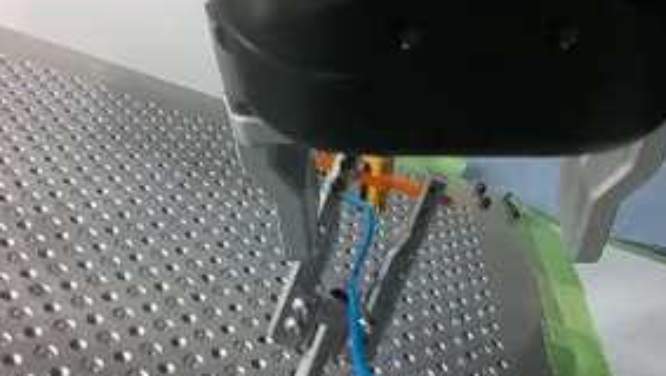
What is the depth value of the surface at [544, 301]? Use a full sentence.

The camera sees the surface at [544, 301] at a depth of 0.507 metres.

Camera-to-surface at [114, 247] range? Use a full sentence.

The surface at [114, 247] appears at a camera distance of 0.405 metres.

How much distance separates the camera from the surface at [507, 191]? Use a full sentence.

The camera is separated from the surface at [507, 191] by 0.712 metres.

Quick one: depth of the surface at [172, 360]? Use a full sentence.

The z-distance from the camera to the surface at [172, 360] is 0.339 metres.

Of the surface at [525, 262] and the surface at [22, 356], which has the smaller depth? Use a full sentence.

Out of the surface at [525, 262] and the surface at [22, 356], closest to the camera is the surface at [22, 356].

I'm wondering how far the surface at [507, 191] is from the surface at [544, 301]. Use a full sentence.

The surface at [507, 191] lies at a distance from the surface at [544, 301] of about 0.221 metres.

Tell me the distance between the camera and the surface at [356, 212]. Use a full sentence.

The z-distance from the camera to the surface at [356, 212] is 0.539 metres.

